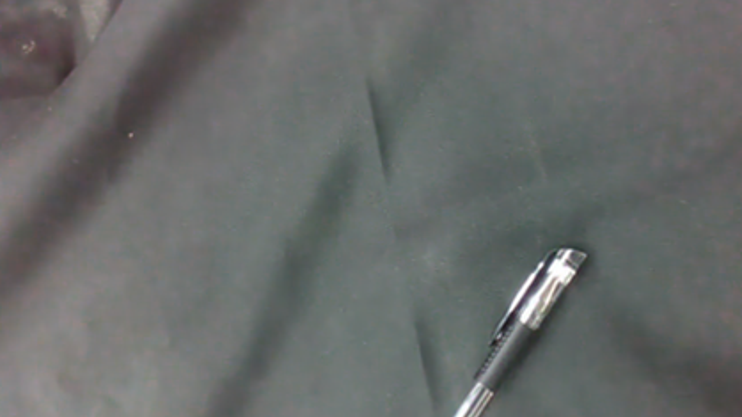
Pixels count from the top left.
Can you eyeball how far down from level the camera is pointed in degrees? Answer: around 80°
